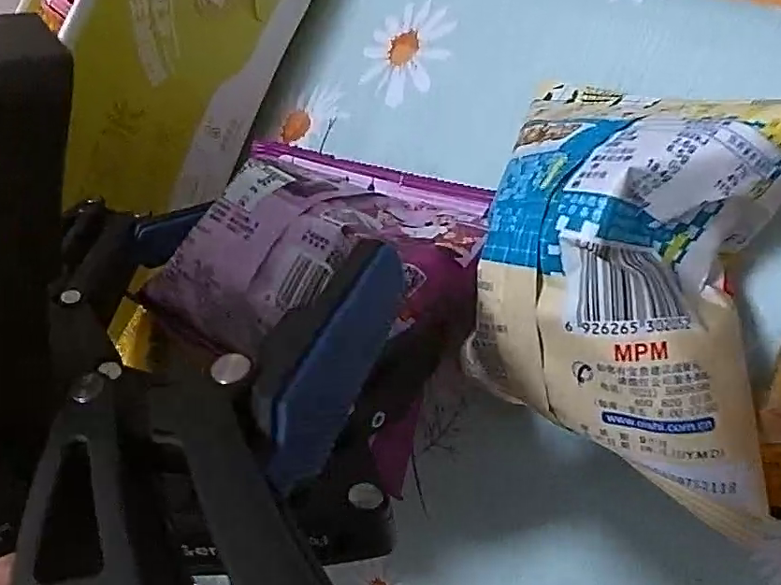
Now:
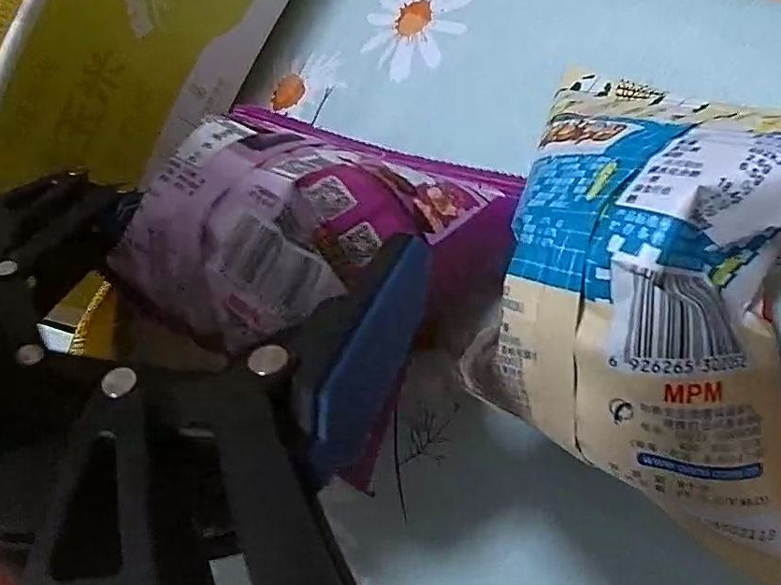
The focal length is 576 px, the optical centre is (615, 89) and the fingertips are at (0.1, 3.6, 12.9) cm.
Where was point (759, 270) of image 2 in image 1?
[710, 245]
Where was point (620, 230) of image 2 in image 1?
[565, 211]
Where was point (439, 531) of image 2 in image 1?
[459, 524]
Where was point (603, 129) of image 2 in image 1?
[562, 129]
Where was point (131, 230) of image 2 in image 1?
[179, 261]
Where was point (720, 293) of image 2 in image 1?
[673, 267]
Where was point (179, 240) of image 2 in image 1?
[224, 272]
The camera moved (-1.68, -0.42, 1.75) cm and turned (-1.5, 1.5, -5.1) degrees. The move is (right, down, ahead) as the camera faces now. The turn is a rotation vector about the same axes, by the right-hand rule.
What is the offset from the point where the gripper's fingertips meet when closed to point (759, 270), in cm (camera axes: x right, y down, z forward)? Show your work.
Match in image 1: (710, 245)
Lens distortion: small
Corrected for the turn = (710, 245) rotated by (1.5, -1.5, 5.1) degrees = (681, 235)
Disparity in x = 681 - 759 = -78 px
Pixels from centre = 681 - 615 = 66 px
Depth = (focal length * move right - pixels from centre * move ahead) / disparity = (576 * (-1.68) - 66 * 1.75) / (-78) = (-967.68 - 115.5) / (-78) = -1083.18 / (-78) = 13.9 cm
Right of the camera: about 3.7 cm
Down from the camera: about 4.6 cm
Offset = (right, down, depth) - fingertips = (3.7, 4.6, 13.9) - (0.1, 3.6, 12.9) = (3.6, 1.0, 1.0) cm
Between the fingers? maybe
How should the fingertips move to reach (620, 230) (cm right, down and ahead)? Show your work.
Match in image 1: (565, 211)
Lens distortion: small
Corrected for the turn = (565, 211) rotated by (1.5, -1.5, 5.1) degrees = (540, 190)
Disparity in x = 540 - 620 = -80 px
Pixels from centre = 540 - 615 = -75 px
Depth = (focal length * move right - pixels from centre * move ahead) / disparity = (576 * (-1.68) - (-75) * 1.75) / (-80) = (-967.68 - (-131.25)) / (-80) = -836.43 / (-80) = 10.5 cm
Right of the camera = (x - centre x) * depth / focal length = (620 - 615) * 10.5 / 576 = 0.1 cm
Down from the camera = (y - centre y) * depth / focal length = (230 - 89) * 10.5 / 576 = 2.6 cm
Offset = (right, down, depth) - fingertips = (0.1, 2.6, 10.5) - (0.1, 3.6, 12.9) = (0.0, -1.0, -2.4) cm
Between the fingers? maybe
